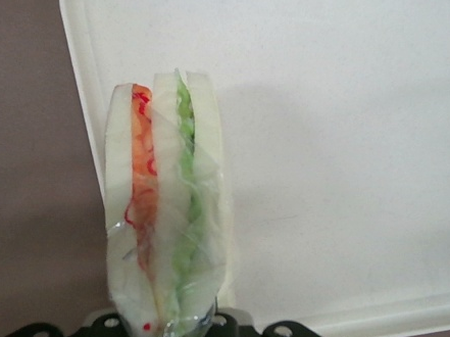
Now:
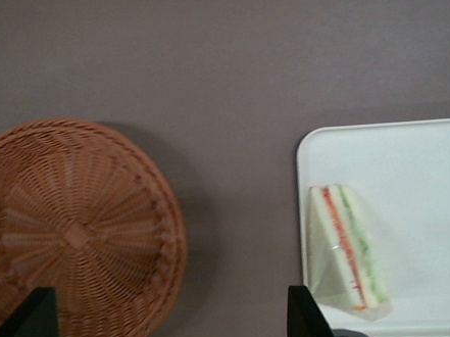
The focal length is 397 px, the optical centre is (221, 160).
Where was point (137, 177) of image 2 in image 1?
out of view
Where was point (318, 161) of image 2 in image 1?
[111, 21]
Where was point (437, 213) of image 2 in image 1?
[357, 98]
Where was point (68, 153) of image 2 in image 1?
out of view
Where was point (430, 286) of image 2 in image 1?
[361, 243]
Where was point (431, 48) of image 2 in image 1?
out of view
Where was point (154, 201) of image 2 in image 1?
out of view
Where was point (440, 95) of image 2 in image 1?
out of view
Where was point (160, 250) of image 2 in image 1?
out of view
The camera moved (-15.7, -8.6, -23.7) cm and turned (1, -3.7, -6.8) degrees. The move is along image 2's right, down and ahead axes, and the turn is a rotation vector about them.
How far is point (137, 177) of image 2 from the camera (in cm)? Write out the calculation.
In image 1: out of view, so can't triangulate
Depth: about 48.8 cm
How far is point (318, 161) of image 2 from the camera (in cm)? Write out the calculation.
In image 1: (111, 21)
Lens distortion: small
Without the rotation = (111, 21) rotated by (-1, 3.7, 6.8) degrees = (155, 20)
Shift in x = 155 - 318 = -163 px
Pixels from centre = 155 - 221 = -66 px
Depth = (focal length * move right - pixels from centre * move ahead) / shift = (397 * (-15.7) - (-66) * (-23.7)) / (-163) = (-6232.9 - 1564.2) / (-163) = -7797.1 / (-163) = 47.8 cm
